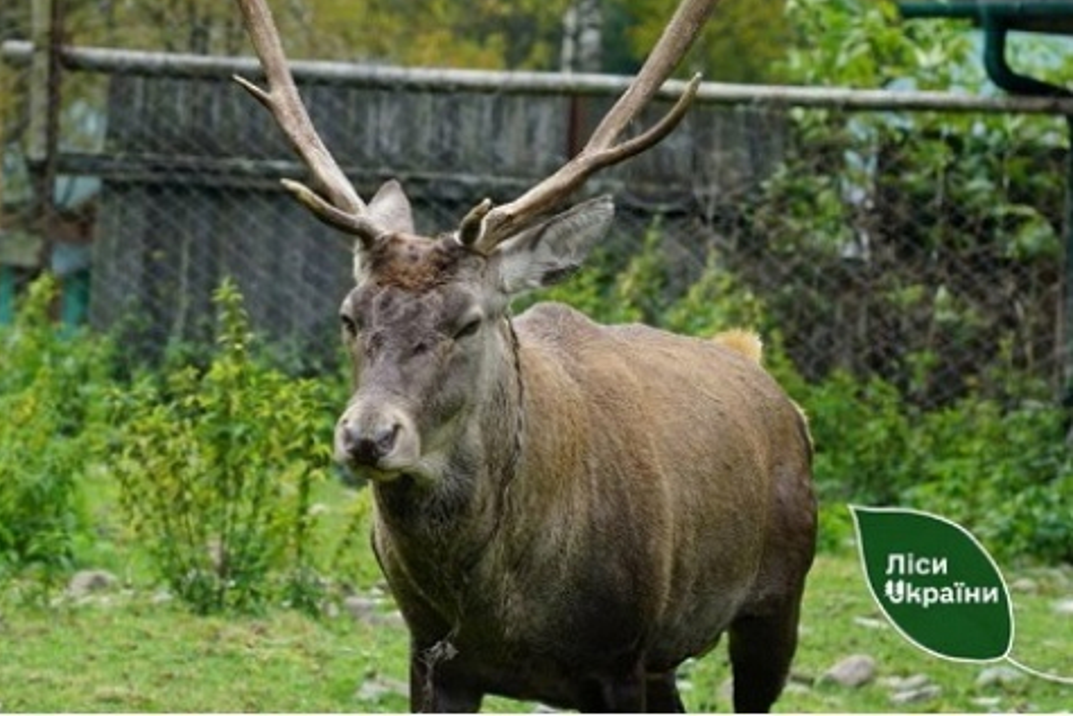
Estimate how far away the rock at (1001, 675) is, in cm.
1787.5
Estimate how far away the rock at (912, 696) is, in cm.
1743.7
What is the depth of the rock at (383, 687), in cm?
1668.7
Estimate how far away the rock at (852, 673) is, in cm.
1779.7
